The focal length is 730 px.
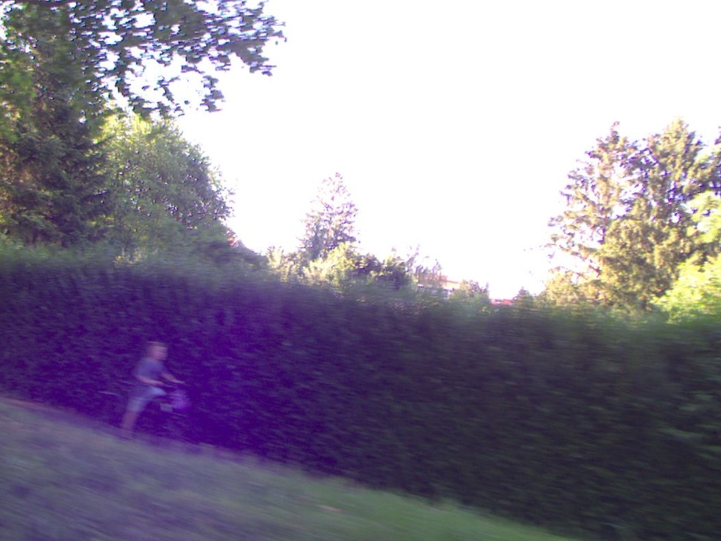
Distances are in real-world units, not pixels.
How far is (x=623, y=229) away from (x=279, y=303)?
5022 centimetres

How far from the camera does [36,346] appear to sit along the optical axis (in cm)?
1277

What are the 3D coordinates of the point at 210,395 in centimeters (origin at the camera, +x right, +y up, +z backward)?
(-251, -203, -1189)

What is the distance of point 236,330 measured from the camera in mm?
11330

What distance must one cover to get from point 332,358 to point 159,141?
265 inches

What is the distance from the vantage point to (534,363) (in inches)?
382

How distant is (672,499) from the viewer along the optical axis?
8.97 metres

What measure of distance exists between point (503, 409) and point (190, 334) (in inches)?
195

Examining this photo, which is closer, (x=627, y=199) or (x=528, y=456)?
(x=528, y=456)

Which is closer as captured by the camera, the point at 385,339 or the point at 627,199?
the point at 385,339

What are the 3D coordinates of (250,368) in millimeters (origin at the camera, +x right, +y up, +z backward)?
(-1700, -1451, -10966)

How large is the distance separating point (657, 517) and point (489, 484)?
6.16 feet

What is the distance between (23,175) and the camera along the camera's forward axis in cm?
3660

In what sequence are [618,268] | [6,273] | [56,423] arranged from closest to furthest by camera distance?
1. [56,423]
2. [6,273]
3. [618,268]

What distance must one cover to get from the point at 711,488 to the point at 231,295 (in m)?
7.15

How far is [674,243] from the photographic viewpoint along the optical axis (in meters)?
56.3

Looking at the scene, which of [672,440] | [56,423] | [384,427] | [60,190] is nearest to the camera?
[672,440]

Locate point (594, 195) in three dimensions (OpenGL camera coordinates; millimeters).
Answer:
(17516, 5437, -59807)

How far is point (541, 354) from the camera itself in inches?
393

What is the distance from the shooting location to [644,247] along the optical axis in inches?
2347

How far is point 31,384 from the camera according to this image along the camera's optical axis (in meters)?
12.6

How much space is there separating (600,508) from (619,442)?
31.8 inches
